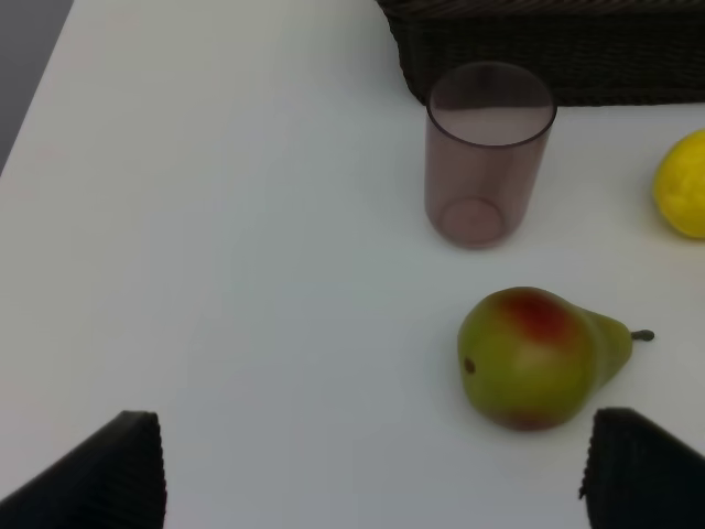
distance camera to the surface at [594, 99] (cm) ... 42
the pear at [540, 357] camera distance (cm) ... 28
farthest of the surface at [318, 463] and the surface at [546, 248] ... surface at [546, 248]
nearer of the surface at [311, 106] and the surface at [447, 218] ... surface at [447, 218]
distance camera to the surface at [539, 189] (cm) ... 39
